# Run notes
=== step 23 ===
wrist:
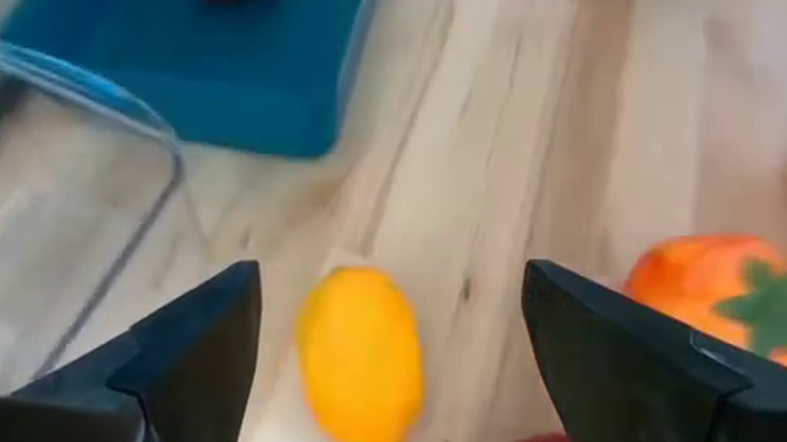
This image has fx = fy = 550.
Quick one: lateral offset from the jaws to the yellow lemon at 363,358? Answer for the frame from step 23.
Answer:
2 mm to the left.
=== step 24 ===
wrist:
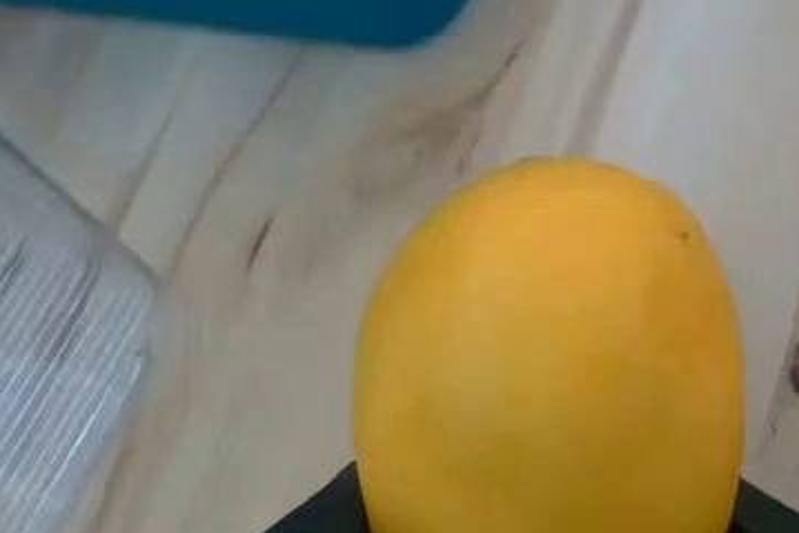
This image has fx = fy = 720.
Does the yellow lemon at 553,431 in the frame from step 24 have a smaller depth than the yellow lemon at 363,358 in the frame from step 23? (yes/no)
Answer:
Yes.
